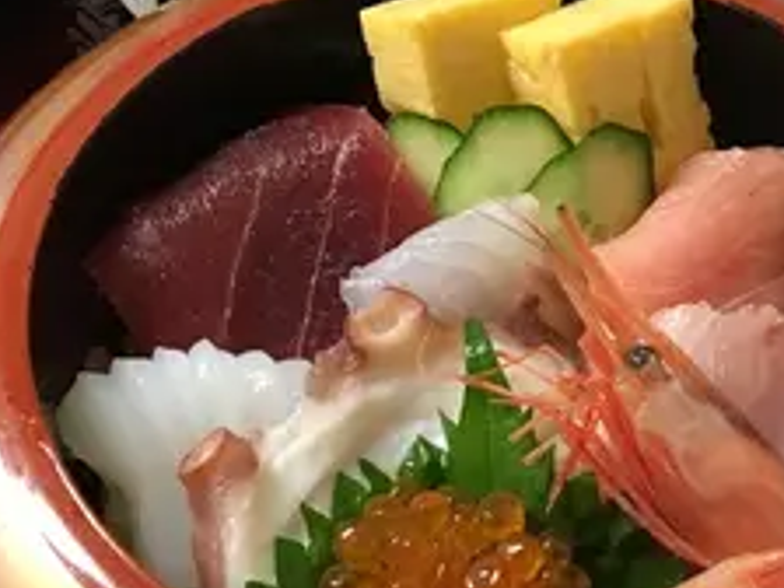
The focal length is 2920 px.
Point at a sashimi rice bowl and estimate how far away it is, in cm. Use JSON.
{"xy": [502, 481], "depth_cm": 44.1}
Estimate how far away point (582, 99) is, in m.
0.472
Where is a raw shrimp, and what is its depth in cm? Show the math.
Position in the image: (663, 428)
Opposite edges: (547, 239), (761, 547)
Apparent size = √((761 − 547)² + (547 − 239)²) = 375 px
True size ≈ 5.7 cm
Depth = focal length × true size ÷ apparent size = 2920 × 5.7 ÷ 375 = 44.4 cm
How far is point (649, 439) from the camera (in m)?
0.439
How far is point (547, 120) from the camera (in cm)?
47.9
